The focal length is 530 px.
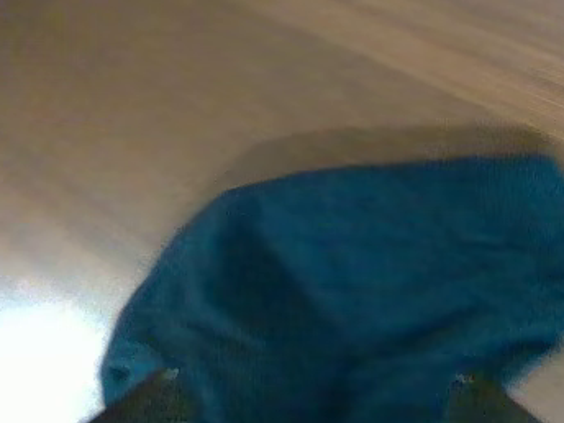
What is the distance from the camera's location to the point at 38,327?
1.719 feet

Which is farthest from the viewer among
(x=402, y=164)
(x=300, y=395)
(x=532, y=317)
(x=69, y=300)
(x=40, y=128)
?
(x=40, y=128)

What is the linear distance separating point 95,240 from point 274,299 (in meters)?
0.216

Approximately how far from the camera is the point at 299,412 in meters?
0.369

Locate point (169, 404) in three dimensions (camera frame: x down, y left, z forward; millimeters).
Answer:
(33, 19, 92)

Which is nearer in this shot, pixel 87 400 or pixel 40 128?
pixel 87 400

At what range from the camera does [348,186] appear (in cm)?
40.4

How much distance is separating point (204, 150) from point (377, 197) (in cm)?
18.3

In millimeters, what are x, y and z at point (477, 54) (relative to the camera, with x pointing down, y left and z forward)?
(-128, -161, 424)

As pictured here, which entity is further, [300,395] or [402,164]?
[402,164]

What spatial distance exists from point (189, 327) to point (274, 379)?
0.260 feet

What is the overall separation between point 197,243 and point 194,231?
0.015 metres

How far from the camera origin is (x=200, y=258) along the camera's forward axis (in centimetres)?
42.3

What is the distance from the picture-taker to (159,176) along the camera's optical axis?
509 mm

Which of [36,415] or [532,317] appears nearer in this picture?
[532,317]

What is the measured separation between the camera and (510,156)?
0.397 meters

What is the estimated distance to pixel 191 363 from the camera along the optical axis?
0.400m

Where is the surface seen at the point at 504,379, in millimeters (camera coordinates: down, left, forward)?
(114, -150, 351)

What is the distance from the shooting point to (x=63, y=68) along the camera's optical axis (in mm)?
581

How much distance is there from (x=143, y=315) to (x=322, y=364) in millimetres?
153

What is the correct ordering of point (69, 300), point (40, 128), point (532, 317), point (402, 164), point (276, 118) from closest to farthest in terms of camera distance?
1. point (532, 317)
2. point (402, 164)
3. point (276, 118)
4. point (69, 300)
5. point (40, 128)

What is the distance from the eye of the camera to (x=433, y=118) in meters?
0.427

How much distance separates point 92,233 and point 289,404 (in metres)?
0.266
